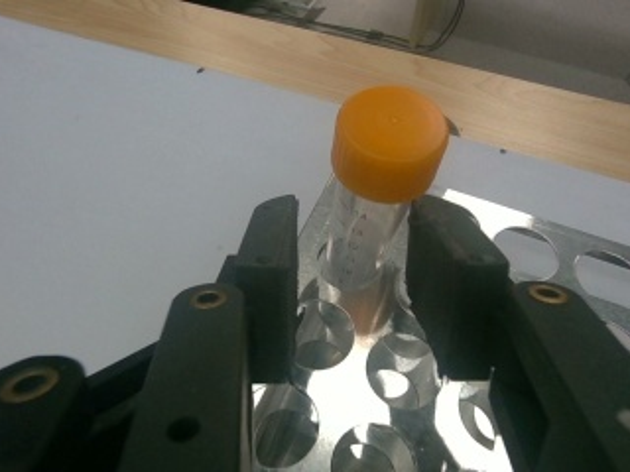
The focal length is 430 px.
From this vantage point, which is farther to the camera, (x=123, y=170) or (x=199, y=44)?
(x=199, y=44)

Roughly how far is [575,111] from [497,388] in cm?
29.3

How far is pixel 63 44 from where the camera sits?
12.11 inches

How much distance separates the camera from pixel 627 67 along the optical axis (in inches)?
56.52

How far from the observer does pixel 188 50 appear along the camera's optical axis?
336mm

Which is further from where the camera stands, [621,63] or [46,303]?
[621,63]

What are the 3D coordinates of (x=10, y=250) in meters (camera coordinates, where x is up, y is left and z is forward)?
(-0.007, 0.150, 0.212)

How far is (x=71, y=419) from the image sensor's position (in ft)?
0.179

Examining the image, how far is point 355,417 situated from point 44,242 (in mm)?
195

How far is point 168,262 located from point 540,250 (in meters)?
0.160

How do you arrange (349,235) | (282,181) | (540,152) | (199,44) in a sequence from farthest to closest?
(199,44)
(540,152)
(282,181)
(349,235)

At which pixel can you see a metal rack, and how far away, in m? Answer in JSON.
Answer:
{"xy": [597, 286], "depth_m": 0.119}

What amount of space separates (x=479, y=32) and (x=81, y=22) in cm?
153.5

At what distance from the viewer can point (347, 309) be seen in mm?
99

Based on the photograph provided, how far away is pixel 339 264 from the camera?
0.094 metres

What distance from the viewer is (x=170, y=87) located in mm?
279

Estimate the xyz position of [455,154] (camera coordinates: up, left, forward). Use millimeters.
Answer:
(47, -81, 244)

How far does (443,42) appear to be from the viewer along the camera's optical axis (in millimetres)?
1449
